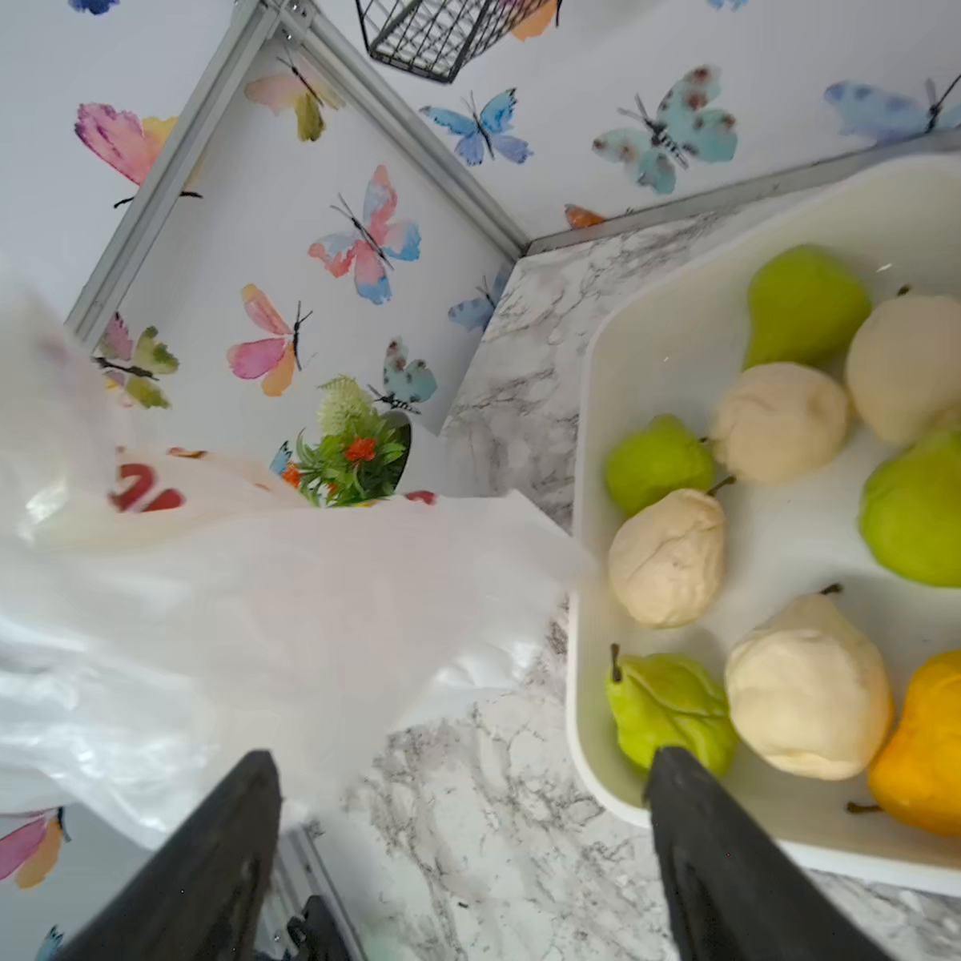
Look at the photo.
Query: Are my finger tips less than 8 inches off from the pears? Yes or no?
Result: No
